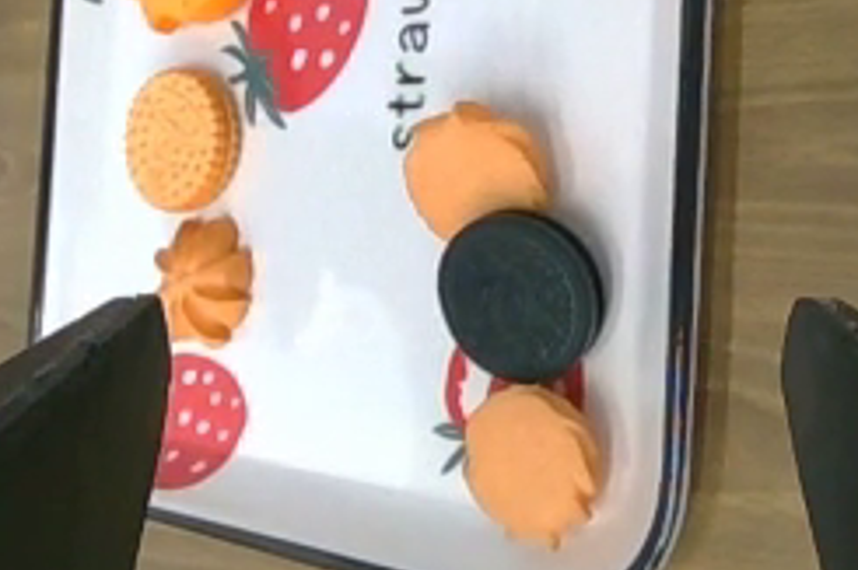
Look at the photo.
To grasp the black cookie at (520, 281), what opening width is needed? Use centimeters. Reply in plain English.
To fit around the black cookie at (520, 281), the fingers should spread 5cm.
From this vantage point, how far off is the orange cookie at (187, 138)? Use centimeters. Reply in plain English.
The distance from the camera to the orange cookie at (187, 138) is 45cm.
How far is the orange cookie at (187, 138) located from the black cookie at (520, 281)? Use centimeters. Reply in plain English.
The estimated distance from the black cookie at (520, 281) to the orange cookie at (187, 138) is 15cm.
Given the white strawberry-print tray and the black cookie at (520, 281), return the one closer to the camera. Reply in plain English.
In the depth comparison of the white strawberry-print tray and the black cookie at (520, 281), the closer one is the black cookie.
